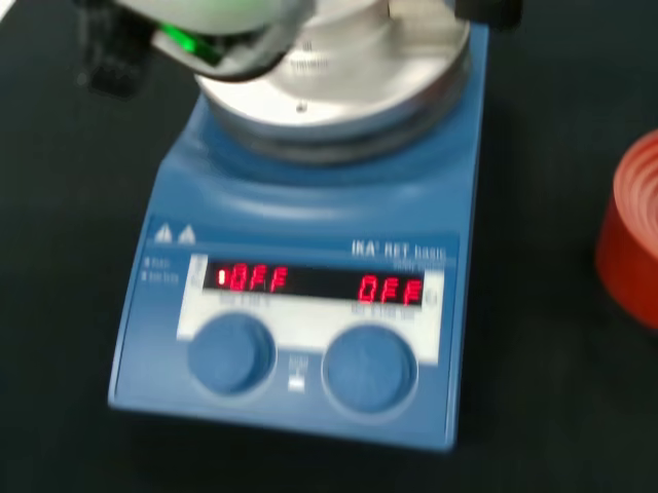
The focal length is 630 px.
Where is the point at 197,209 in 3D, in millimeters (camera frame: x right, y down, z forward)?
(-66, -19, 308)

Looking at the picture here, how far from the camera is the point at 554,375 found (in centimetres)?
29.5

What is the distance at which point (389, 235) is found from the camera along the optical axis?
0.283m

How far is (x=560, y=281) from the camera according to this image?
1.054 feet

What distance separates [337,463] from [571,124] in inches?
9.50

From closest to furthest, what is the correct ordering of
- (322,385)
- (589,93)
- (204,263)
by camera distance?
(322,385) < (204,263) < (589,93)

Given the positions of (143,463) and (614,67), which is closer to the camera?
(143,463)

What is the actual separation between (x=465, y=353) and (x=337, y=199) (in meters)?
0.097

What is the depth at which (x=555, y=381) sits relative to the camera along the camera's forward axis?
0.293m

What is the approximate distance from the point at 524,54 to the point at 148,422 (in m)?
0.323

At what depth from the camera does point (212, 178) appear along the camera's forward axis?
31.8 cm

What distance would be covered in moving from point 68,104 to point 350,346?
12.27 inches

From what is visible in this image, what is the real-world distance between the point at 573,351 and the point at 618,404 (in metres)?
0.030

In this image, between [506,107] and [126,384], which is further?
[506,107]

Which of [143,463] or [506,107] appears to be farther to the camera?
[506,107]

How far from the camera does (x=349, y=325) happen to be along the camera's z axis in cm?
26.6

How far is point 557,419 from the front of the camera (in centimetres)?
28.3

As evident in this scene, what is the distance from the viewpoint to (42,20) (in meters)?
0.518

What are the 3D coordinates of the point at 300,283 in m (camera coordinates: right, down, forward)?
(-0.014, 0.016, 0.279)

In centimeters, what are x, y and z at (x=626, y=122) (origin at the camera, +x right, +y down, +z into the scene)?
(17.4, -7.4, 37.5)

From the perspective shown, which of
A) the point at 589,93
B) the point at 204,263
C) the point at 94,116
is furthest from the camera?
the point at 94,116

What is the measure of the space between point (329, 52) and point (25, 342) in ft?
0.734

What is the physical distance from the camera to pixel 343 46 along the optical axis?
29.4 cm
